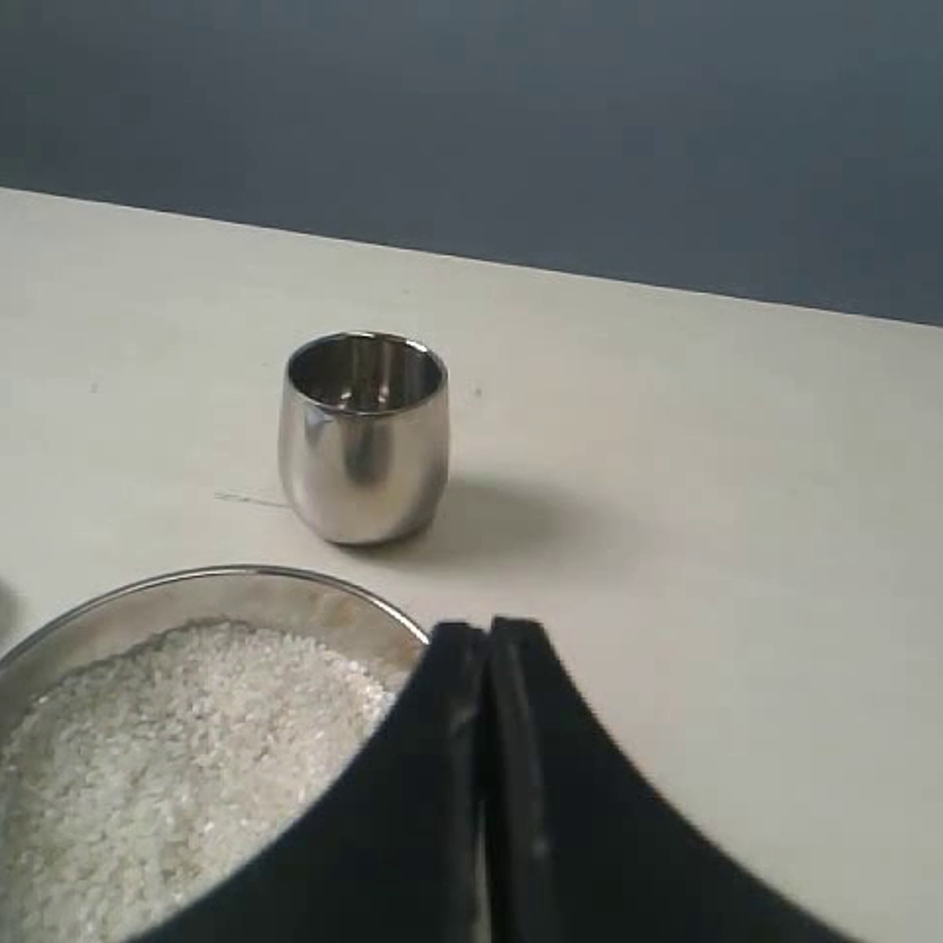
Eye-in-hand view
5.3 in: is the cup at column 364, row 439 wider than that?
no

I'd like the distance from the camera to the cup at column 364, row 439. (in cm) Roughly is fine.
Around 38 cm.

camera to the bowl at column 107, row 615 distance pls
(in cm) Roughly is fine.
Looks like 30 cm.

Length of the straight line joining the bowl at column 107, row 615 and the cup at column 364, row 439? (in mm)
I'd say 118 mm.

